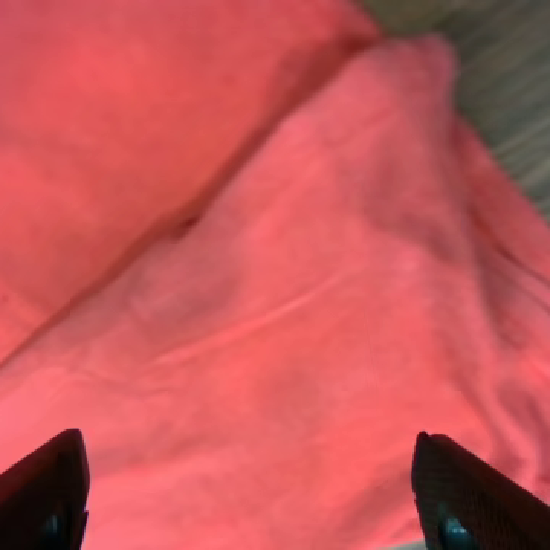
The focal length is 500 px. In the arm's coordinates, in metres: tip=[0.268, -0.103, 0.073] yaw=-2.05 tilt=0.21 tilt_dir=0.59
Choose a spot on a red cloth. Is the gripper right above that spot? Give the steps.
Red cloth: at (368, 307)
Spot straight below the gripper: (307, 298)
Error right in the image: about 0.022 m
Error up in the image: about -0.002 m
Image right, in the arm's axes = (cos(yaw), sin(yaw)) = (cos(-2.05), sin(-2.05)) = (-0.461, -0.887)
Image up, in the arm's axes = (-sin(yaw), cos(yaw)) = (0.887, -0.461)
Move = error right * image right + error up * image up = 0.022 * (-0.461, -0.887) + (-0.002) * (0.887, -0.461) = (-0.012, -0.019) m
Target = tip + move = (0.268, -0.103) + (-0.012, -0.019) = (0.256, -0.122) m
Distance to move = sqrt((-0.012)^2 + (-0.019)^2) = 0.022 m
Lined up (within 0.02 m)? 0.022 >= 0.02, so no
